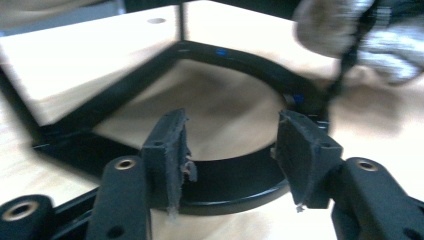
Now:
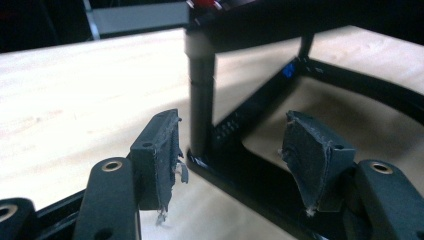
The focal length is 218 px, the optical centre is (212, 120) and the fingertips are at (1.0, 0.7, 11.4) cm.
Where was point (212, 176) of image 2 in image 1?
[56, 160]
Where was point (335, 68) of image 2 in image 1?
[214, 48]
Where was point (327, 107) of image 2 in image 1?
[194, 84]
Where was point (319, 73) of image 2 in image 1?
[197, 54]
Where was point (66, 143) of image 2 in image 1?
out of view
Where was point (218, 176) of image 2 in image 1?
[63, 159]
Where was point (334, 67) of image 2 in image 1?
[213, 47]
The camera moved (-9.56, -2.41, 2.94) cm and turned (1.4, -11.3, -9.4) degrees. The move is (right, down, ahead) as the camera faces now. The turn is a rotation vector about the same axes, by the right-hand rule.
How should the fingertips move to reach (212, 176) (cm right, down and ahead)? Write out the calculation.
In image 1: (56, 160)
Lens distortion: small
Without the rotation = (56, 160) rotated by (-1.4, 11.3, 9.4) degrees = (109, 141)
Parallax in x = 109 - 212 = -103 px
Pixels from centre = 109 - 212 = -103 px
Depth = (focal length * move right - pixels from centre * move ahead) / parallax = (218 * (-9.56) - (-103) * 2.94) / (-103) = (-2084.08 - (-302.82)) / (-103) = -1781.26 / (-103) = 17.3 cm
Right of the camera = (x - centre x) * depth / focal length = (212 - 212) * 17.3 / 218 = 0.0 cm
Down from the camera = (y - centre y) * depth / focal length = (176 - 120) * 17.3 / 218 = 4.4 cm
From the fingertips = (right, down, depth) - fingertips = (0.0, 4.4, 17.3) - (1.0, 0.7, 11.4) = (-1.0, 3.7, 5.9) cm
Would closing now pinch that exact spot? no
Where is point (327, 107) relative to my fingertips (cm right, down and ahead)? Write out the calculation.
In image 1: (194, 84)
Lens distortion: small
Without the rotation = (194, 84) rotated by (-1.4, 11.3, 9.4) degrees = (243, 90)
Parallax in x = 243 - 327 = -84 px
Pixels from centre = 243 - 212 = 31 px
Depth = (focal length * move right - pixels from centre * move ahead) / parallax = (218 * (-9.56) - 31 * 2.94) / (-84) = (-2084.08 - 91.14) / (-84) = -2175.22 / (-84) = 25.9 cm
Right of the camera = (x - centre x) * depth / focal length = (327 - 212) * 25.9 / 218 = 13.7 cm
Down from the camera = (y - centre y) * depth / focal length = (107 - 120) * 25.9 / 218 = -1.5 cm
From the fingertips = (right, down, depth) - fingertips = (13.7, -1.5, 25.9) - (1.0, 0.7, 11.4) = (12.7, -2.2, 14.5) cm
Would closing now pinch that exact spot? no
